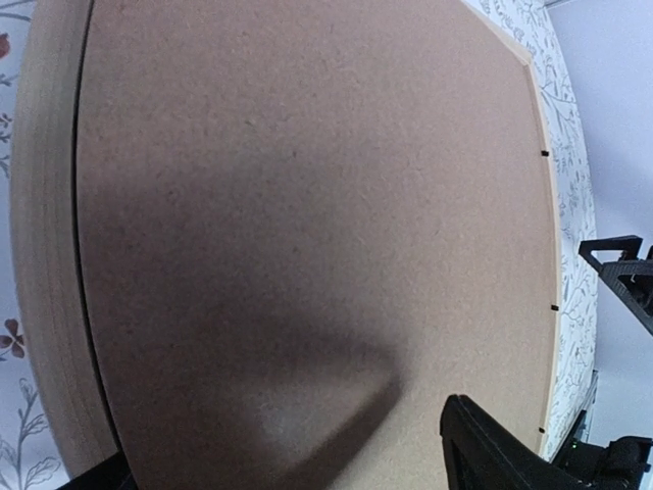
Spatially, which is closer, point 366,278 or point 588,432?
point 366,278

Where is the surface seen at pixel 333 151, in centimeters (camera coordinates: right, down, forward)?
(0.3, -2.9, 11.3)

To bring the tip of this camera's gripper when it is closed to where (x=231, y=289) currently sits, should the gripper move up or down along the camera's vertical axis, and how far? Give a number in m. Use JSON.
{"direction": "up", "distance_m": 0.039}

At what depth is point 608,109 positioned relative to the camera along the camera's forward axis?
424 millimetres

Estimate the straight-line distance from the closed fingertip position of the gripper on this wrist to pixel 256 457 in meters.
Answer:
0.03

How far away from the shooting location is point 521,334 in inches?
8.02

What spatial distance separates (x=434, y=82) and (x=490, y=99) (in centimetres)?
6.3

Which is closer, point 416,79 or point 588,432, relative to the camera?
point 416,79

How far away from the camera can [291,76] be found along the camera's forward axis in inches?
4.17

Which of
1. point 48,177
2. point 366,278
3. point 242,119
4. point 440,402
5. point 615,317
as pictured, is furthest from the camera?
point 615,317

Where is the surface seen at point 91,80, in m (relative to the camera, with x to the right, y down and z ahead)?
(-0.059, -0.041, 0.069)

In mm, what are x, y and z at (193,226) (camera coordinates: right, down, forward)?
(-33, -4, 85)

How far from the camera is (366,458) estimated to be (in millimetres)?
114

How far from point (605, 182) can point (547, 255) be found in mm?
378

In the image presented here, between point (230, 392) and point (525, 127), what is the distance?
26.5 centimetres

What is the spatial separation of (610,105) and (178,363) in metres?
0.68

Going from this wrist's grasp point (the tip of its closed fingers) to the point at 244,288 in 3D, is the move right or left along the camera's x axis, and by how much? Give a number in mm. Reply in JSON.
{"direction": "left", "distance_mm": 22}

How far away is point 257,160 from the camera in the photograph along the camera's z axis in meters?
0.10

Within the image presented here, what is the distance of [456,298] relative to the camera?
0.15 m

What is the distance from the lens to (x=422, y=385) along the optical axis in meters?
0.14

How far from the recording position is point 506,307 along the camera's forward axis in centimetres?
18.8

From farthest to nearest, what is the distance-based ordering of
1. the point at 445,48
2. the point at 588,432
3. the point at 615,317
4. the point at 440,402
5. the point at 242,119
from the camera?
the point at 588,432
the point at 615,317
the point at 445,48
the point at 440,402
the point at 242,119

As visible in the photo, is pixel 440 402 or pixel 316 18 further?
pixel 440 402

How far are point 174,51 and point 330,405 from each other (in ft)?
0.39

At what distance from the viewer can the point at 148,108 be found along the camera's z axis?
7.8 centimetres

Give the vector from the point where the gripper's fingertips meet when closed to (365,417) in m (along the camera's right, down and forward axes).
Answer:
(0.015, 0.012, 0.021)

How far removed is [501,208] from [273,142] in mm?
149
